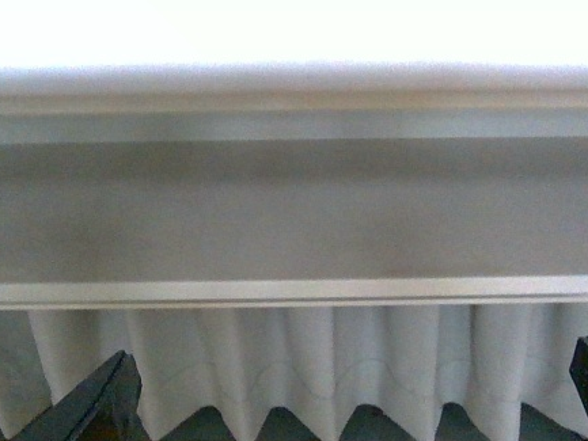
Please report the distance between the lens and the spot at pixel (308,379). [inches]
32.7
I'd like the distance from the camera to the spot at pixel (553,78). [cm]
24.5
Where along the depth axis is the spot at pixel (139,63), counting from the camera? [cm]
24.1
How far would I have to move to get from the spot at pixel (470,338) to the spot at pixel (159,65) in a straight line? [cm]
74.8
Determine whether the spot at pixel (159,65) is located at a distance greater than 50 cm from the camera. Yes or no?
No.
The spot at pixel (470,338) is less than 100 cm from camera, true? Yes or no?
Yes.
